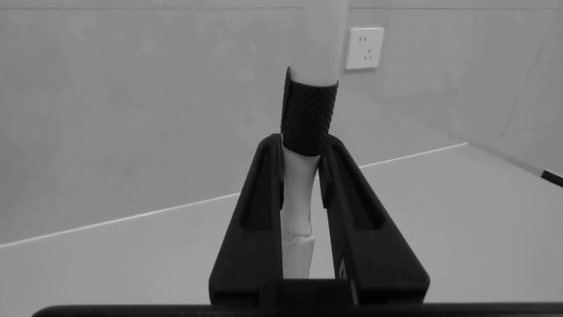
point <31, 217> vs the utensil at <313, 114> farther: point <31, 217>
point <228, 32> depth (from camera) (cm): 40
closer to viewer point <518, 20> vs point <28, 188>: point <28, 188>
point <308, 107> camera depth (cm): 10
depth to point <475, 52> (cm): 56
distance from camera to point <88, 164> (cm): 42
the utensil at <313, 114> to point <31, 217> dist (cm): 51
